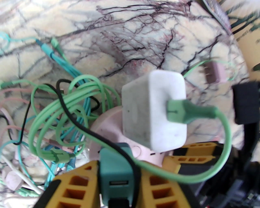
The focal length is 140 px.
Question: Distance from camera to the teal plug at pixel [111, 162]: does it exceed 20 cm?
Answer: no

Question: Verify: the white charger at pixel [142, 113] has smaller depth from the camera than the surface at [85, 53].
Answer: yes

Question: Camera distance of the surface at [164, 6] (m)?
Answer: 0.217

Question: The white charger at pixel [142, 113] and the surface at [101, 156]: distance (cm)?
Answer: 4.6

